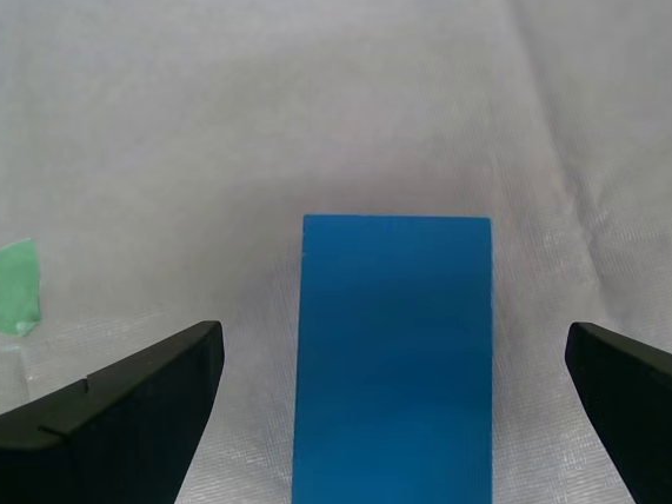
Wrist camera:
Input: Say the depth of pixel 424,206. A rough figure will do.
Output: 0.13 m.
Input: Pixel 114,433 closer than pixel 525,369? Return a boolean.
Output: True
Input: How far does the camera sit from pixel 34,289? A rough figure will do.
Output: 0.14 m.
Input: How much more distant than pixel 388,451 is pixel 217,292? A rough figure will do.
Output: 0.05 m.
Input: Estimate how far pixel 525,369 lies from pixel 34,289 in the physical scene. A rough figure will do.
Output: 0.14 m.
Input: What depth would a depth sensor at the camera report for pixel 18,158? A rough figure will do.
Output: 0.15 m.
